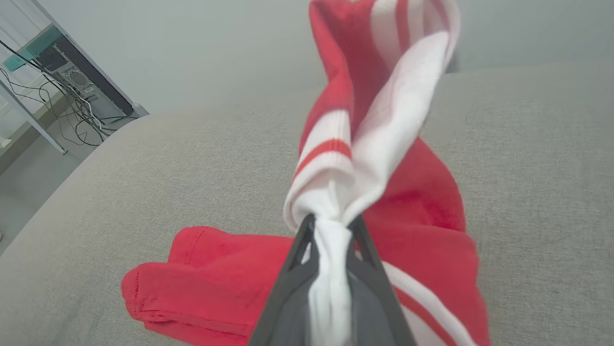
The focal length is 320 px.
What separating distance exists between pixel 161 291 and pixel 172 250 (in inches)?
2.03

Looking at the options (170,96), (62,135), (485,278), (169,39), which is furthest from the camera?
(62,135)

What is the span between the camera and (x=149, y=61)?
2.891 feet

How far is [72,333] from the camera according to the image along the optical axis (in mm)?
344

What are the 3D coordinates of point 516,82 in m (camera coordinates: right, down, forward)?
(0.216, -0.094, 0.311)

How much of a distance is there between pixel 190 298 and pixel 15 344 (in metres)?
0.306

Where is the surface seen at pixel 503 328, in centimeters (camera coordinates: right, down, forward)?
(11.3, 9.0, 17.6)

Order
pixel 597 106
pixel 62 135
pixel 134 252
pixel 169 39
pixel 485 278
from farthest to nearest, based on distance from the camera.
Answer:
pixel 62 135, pixel 169 39, pixel 134 252, pixel 597 106, pixel 485 278

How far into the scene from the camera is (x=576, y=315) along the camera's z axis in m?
0.166

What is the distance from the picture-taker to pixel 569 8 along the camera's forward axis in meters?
0.468

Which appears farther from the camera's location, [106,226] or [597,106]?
[106,226]

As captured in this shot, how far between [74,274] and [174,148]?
0.684 feet

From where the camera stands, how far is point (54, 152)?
1.455 m

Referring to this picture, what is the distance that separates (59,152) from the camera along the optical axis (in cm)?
143.4

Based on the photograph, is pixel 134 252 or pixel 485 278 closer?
pixel 485 278

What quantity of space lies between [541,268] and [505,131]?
0.422 ft

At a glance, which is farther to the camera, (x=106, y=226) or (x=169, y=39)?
(x=169, y=39)

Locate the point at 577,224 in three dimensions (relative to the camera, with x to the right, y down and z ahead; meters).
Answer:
(0.176, 0.034, 0.194)

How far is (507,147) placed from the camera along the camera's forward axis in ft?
0.838

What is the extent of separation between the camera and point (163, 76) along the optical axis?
914mm

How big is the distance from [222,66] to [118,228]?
1.688 feet

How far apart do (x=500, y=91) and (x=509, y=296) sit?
0.703 feet

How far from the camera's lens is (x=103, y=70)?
96.0cm
